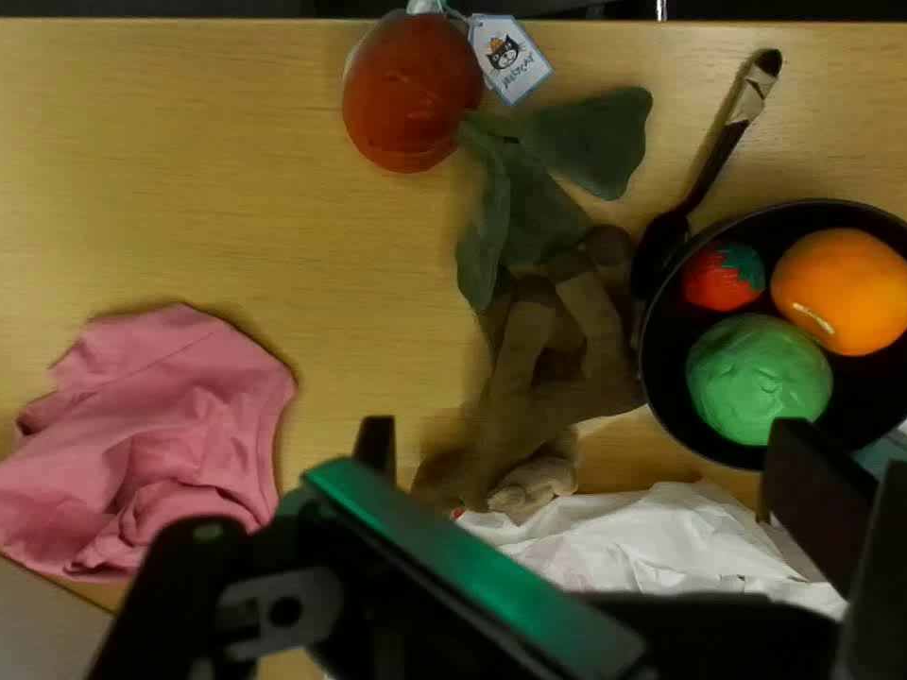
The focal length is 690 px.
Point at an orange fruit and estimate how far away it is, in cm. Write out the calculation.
Position in the image: (847, 284)
Edges: (791, 246), (902, 331)
Size in the image = sqrt((902 - 791)**2 + (331 - 246)**2) = 140 px
Actual size ~ 7.3 cm
Distance from the camera = focal length * actual size / size in the image = 690 * 7.3 / 140 = 36.0 cm
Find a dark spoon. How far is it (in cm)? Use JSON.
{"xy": [665, 234], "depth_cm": 43.0}
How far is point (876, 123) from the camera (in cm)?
40.2
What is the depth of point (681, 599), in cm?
9.5
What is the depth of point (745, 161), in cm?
41.8
